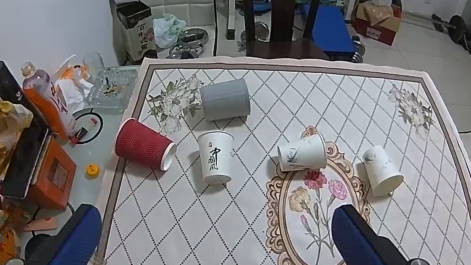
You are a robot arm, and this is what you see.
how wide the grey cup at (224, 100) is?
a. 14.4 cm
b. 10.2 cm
b
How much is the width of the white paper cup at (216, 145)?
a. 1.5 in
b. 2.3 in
b
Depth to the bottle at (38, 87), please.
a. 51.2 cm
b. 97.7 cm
a
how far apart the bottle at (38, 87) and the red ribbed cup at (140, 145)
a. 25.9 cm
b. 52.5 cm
a
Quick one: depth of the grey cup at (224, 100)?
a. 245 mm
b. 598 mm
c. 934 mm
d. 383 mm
b
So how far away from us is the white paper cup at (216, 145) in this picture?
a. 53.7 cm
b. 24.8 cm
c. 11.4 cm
a
